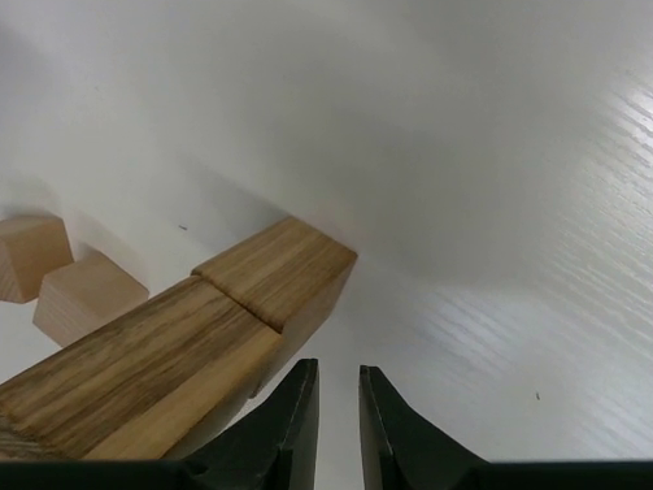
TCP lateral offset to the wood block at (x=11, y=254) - Left 13.4cm
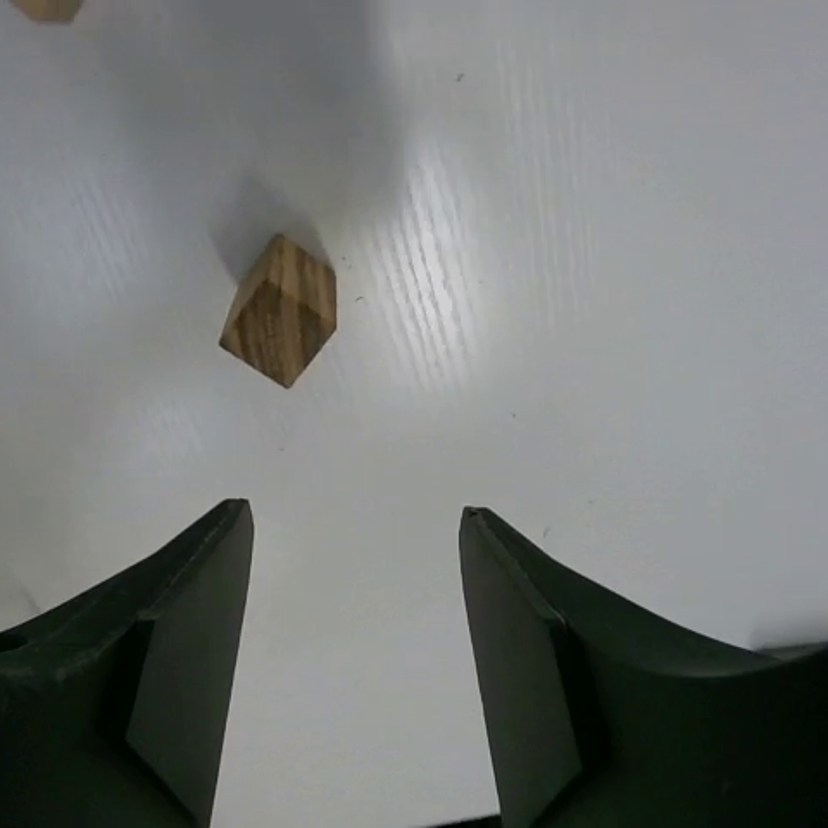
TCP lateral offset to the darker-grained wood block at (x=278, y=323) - Left 2.4cm
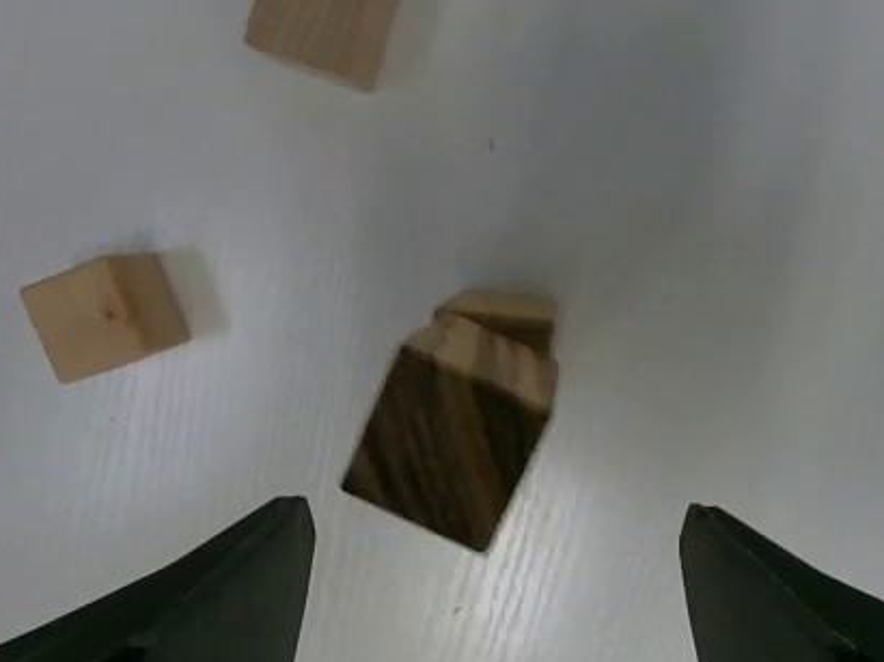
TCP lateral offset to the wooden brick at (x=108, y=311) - Left 10.9cm
